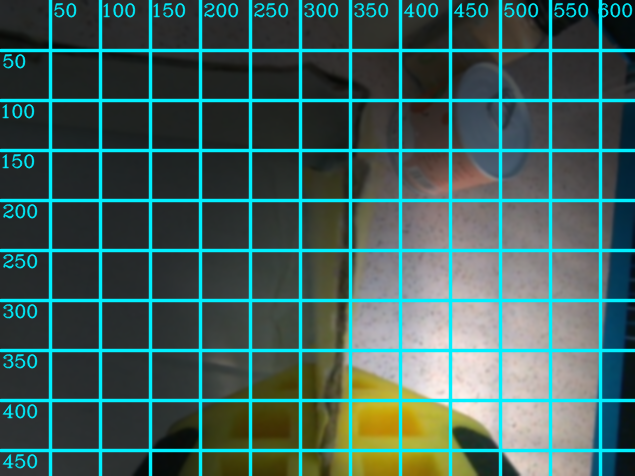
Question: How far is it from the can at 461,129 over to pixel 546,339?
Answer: 25.3 cm

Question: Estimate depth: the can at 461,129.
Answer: 22.8 cm

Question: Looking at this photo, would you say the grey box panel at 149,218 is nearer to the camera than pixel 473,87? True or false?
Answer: true

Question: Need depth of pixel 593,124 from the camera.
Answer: 44.9 cm

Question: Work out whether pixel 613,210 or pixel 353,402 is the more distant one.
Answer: pixel 613,210

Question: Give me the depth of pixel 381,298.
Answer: 26.7 cm

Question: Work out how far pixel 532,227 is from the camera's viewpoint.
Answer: 36.8 cm

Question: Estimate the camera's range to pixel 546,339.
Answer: 37.0 cm

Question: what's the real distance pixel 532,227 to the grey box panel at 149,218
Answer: 34.2 cm

